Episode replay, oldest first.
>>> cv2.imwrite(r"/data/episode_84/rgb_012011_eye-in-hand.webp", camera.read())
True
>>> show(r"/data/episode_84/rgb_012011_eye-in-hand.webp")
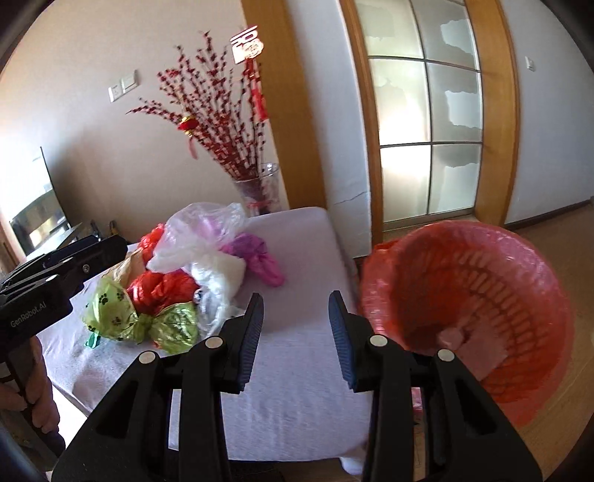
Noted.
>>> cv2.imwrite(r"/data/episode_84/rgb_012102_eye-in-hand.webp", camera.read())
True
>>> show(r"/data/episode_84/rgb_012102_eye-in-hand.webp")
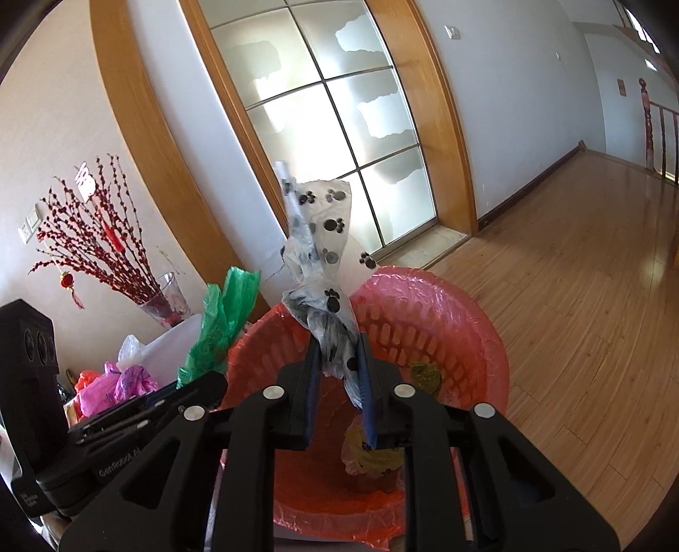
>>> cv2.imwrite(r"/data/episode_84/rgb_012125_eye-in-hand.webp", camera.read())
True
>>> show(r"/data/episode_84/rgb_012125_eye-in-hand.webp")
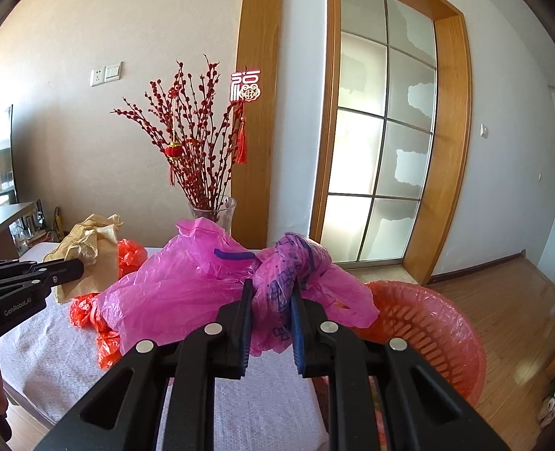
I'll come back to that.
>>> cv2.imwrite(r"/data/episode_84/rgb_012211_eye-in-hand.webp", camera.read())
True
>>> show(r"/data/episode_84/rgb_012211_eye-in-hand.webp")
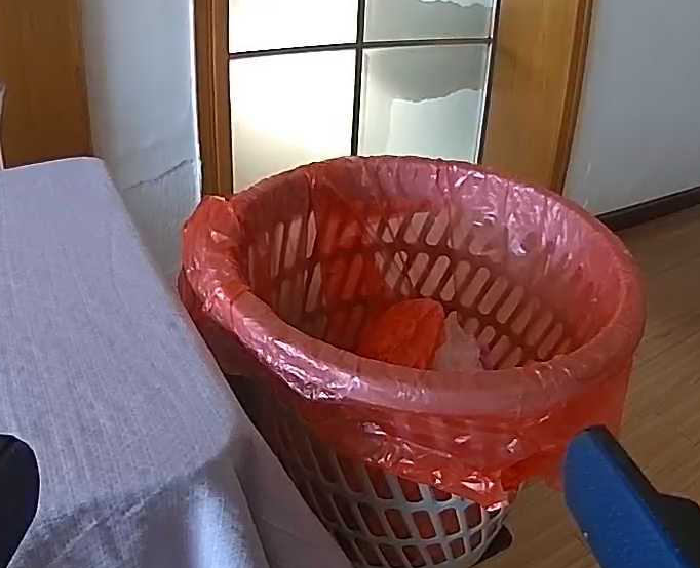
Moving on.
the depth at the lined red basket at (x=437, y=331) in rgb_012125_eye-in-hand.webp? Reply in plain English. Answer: It's roughly 12.4 in from the lens.
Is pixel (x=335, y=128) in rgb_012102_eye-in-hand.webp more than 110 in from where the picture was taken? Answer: no
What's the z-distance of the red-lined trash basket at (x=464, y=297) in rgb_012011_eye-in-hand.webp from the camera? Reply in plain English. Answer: It's about 12.6 in away.
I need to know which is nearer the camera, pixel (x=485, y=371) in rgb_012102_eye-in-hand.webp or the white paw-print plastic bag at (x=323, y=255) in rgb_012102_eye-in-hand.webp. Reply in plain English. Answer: The white paw-print plastic bag at (x=323, y=255) in rgb_012102_eye-in-hand.webp is nearer.
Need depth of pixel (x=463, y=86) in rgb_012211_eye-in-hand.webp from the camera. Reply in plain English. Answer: Roughly 69.6 in.
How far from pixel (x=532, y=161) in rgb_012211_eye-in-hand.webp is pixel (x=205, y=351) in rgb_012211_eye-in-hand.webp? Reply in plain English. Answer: roughly 62.3 in
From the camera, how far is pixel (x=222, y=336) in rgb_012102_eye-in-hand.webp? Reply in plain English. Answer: The depth is 6.1 in.
